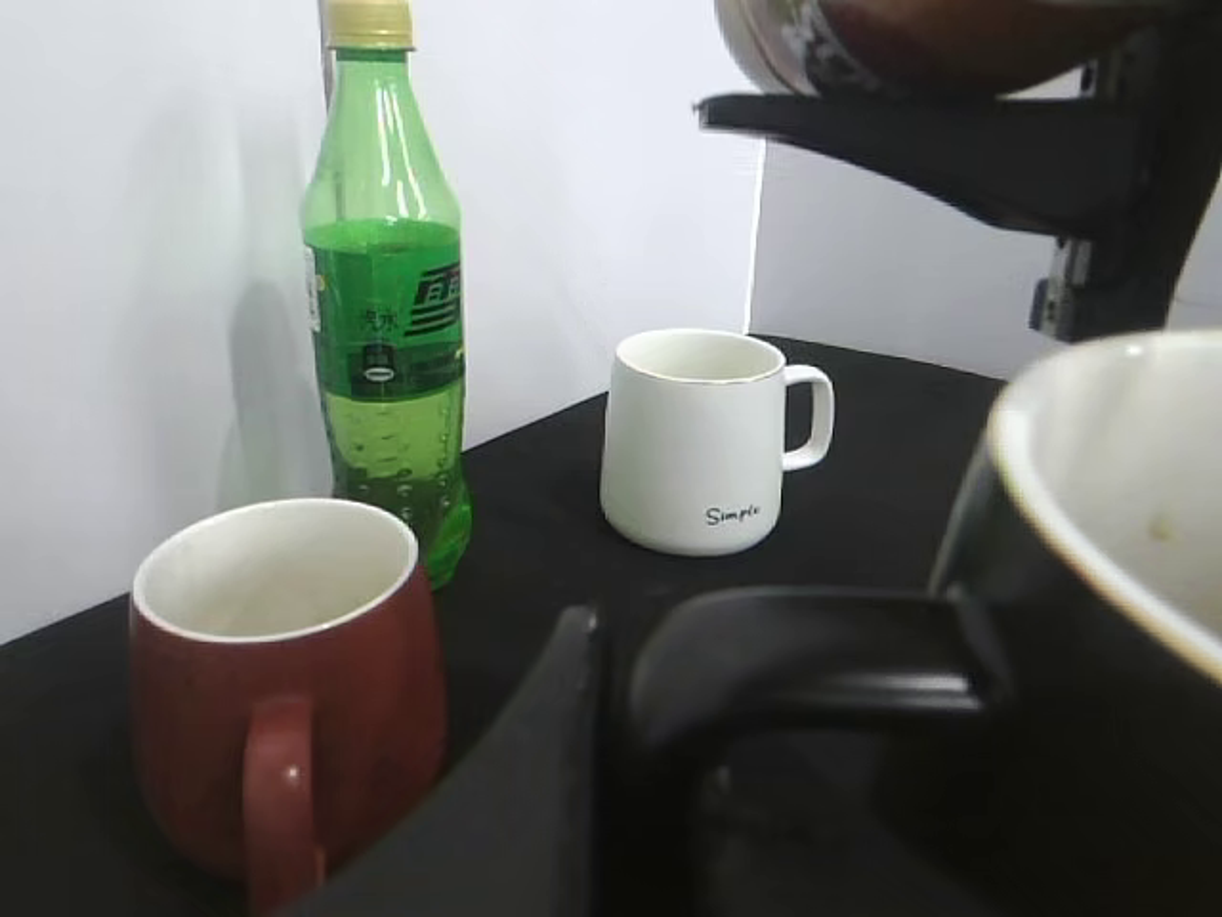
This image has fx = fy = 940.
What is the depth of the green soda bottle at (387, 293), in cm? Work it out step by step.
Physical size ≈ 5.8 cm
Edge pixels: (312, 296), (463, 291)
Size in pixels = √((463 − 312)² + (296 − 291)²) = 151 px
Distance = focal length × physical size ÷ size in pixels = 940 × 5.8 ÷ 151 = 36.1 cm
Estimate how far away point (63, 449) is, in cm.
37.6
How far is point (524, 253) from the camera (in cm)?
57.8
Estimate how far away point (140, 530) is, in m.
0.409
